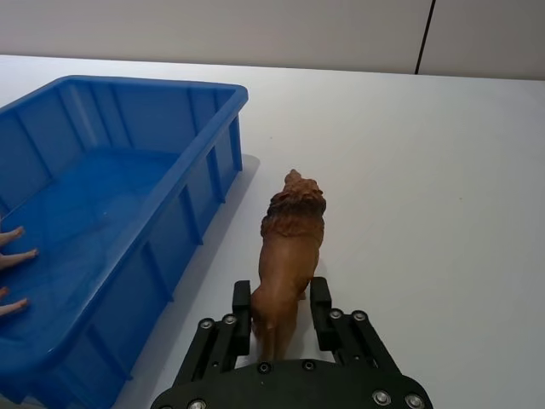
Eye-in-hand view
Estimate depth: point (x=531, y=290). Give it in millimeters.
It's roughly 204 millimeters from the lens.
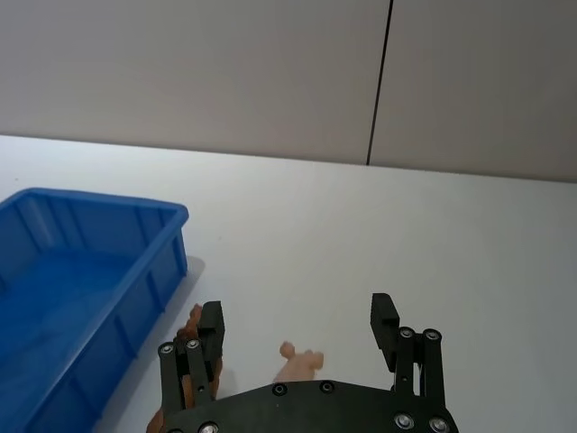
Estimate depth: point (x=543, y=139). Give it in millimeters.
It's roughly 495 millimeters from the lens.
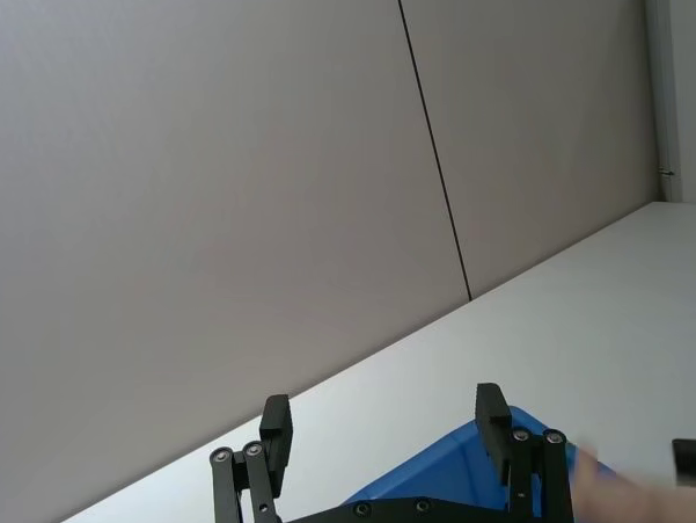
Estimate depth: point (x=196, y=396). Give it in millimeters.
It's roughly 513 millimeters from the lens.
